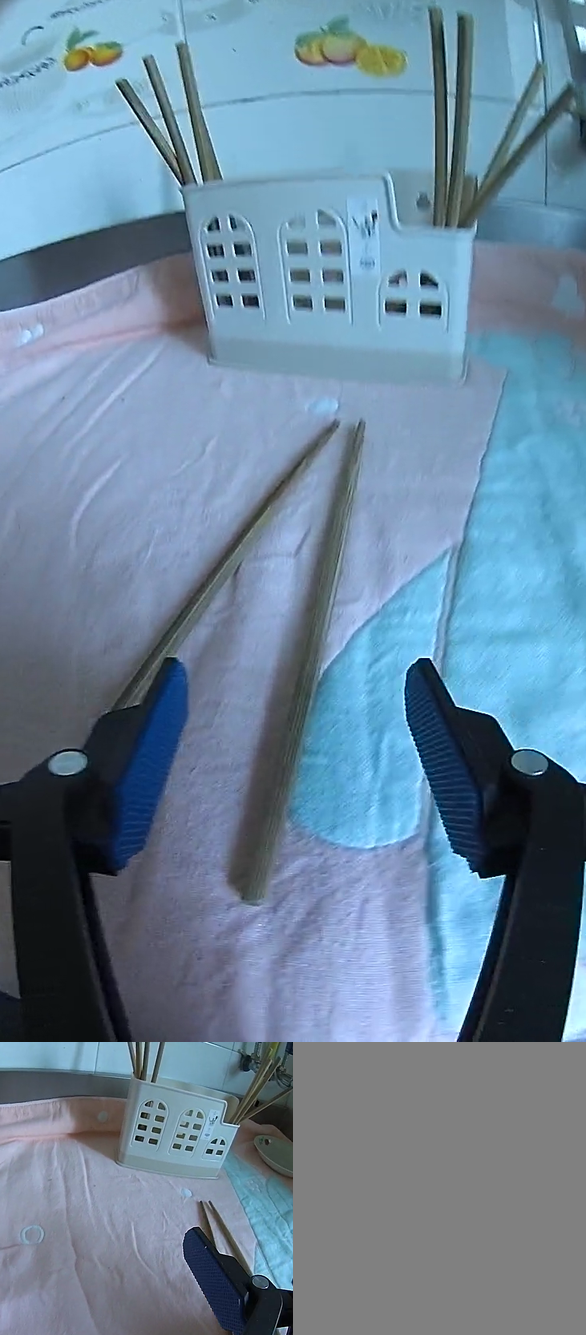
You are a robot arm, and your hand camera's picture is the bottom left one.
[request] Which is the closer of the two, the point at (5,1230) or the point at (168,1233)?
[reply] The point at (5,1230)
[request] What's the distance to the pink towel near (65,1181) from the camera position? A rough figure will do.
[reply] About 0.33 meters
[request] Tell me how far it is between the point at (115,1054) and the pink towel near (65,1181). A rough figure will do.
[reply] About 0.27 meters
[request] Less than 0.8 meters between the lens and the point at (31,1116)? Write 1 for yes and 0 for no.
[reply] 1
